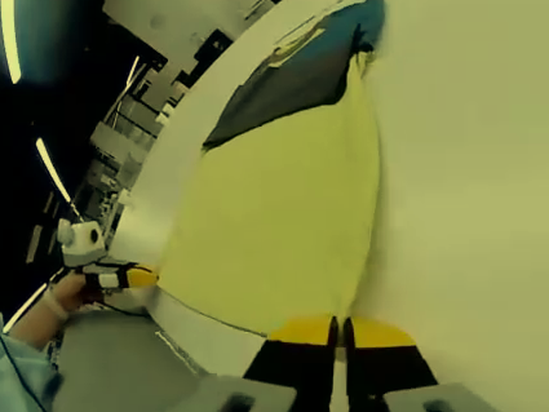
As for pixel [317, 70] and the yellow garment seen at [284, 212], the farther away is pixel [317, 70].
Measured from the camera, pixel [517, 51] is 0.10 metres away.
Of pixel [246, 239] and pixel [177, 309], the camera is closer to pixel [246, 239].
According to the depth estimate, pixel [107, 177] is 5.11 metres from the camera.
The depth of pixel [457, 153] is 0.11 metres.
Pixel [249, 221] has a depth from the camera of 0.23 metres.
